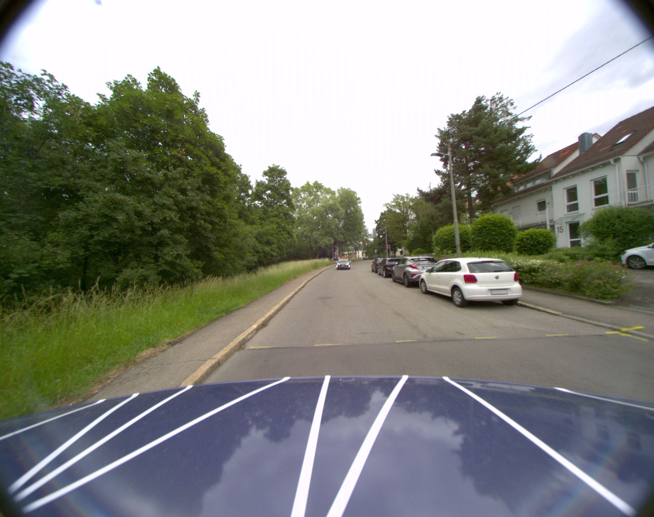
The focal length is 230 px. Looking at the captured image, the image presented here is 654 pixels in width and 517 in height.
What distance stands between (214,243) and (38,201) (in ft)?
18.5

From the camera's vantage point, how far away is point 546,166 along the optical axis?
20815 millimetres

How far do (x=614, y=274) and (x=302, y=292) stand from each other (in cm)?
1042

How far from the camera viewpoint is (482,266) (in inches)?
243

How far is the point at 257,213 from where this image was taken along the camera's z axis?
1030 inches

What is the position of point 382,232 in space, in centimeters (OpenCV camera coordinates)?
(1856, -977, 7913)

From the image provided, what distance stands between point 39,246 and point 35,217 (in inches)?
34.9

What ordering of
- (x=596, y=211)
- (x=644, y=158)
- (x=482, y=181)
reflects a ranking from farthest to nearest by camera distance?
(x=482, y=181) > (x=644, y=158) > (x=596, y=211)

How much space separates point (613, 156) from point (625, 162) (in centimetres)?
74

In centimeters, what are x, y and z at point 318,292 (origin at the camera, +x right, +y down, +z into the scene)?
(-52, 159, 1178)

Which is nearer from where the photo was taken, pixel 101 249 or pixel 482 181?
pixel 101 249

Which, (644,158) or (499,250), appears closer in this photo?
(499,250)

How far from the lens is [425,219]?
109 feet

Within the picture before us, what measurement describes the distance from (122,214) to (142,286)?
2379 mm

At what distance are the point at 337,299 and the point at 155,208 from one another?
7.43 metres

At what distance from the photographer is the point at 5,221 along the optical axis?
6.36 meters

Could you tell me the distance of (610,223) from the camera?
11.2m

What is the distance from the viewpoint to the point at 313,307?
26.9ft

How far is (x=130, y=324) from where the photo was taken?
16.3ft

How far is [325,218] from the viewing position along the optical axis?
166 ft

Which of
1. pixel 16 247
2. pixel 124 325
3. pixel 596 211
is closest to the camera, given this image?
pixel 124 325

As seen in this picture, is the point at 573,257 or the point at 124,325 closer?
the point at 124,325

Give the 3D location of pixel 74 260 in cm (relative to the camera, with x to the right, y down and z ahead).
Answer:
(-730, -2, 661)
